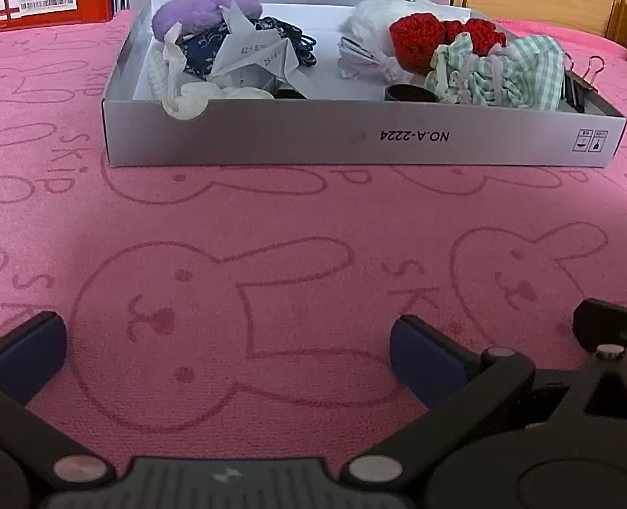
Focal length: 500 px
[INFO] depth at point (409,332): 5.4 in
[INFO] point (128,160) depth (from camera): 8.5 in
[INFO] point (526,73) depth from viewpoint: 10.5 in
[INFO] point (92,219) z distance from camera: 7.4 in
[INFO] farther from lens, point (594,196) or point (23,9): Point (23,9)
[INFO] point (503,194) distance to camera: 9.4 in
